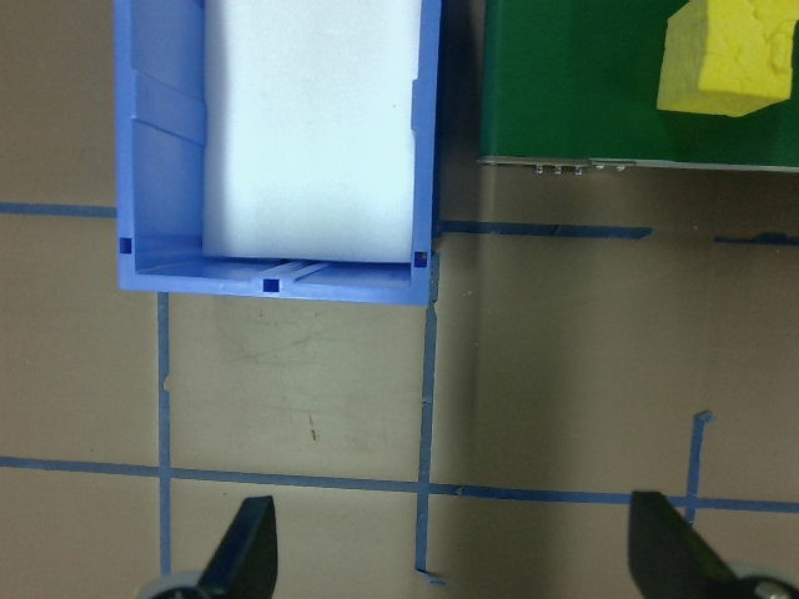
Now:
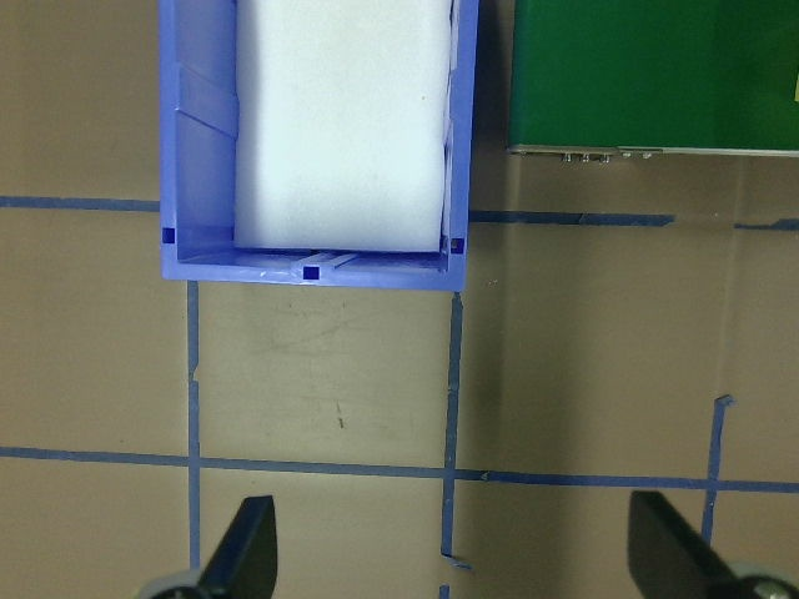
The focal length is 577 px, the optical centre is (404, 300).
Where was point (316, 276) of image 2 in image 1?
[276, 288]
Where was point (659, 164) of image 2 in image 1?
[635, 176]
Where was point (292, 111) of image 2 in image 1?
[262, 119]
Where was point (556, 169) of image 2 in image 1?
[531, 179]
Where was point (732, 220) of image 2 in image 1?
[711, 232]
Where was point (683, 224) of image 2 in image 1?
[661, 236]
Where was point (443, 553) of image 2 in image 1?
[417, 569]
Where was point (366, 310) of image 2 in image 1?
[338, 320]
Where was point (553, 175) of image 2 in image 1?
[529, 185]
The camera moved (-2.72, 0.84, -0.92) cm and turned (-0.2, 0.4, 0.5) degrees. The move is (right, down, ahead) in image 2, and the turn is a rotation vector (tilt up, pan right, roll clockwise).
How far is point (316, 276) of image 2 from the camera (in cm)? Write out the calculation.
In image 1: (276, 288)
Lens distortion: small
Without the rotation = (276, 288) rotated by (0.2, -0.4, -0.5) degrees = (272, 287)
Parallax in x = 272 - 316 = -44 px
Pixels from centre = 272 - 404 = -132 px
Depth = (focal length * move right - pixels from centre * move ahead) / parallax = (577 * (-2.72) - (-132) * (-0.92)) / (-44) = (-1569.44 - 121.44) / (-44) = -1690.88 / (-44) = 38.4 cm
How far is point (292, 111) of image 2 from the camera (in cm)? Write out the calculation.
In image 1: (262, 119)
Lens distortion: small
Without the rotation = (262, 119) rotated by (0.2, -0.4, -0.5) degrees = (256, 118)
Parallax in x = 256 - 292 = -36 px
Pixels from centre = 256 - 404 = -148 px
Depth = (focal length * move right - pixels from centre * move ahead) / parallax = (577 * (-2.72) - (-148) * (-0.92)) / (-36) = (-1569.44 - 136.16) / (-36) = -1705.6 / (-36) = 47.4 cm
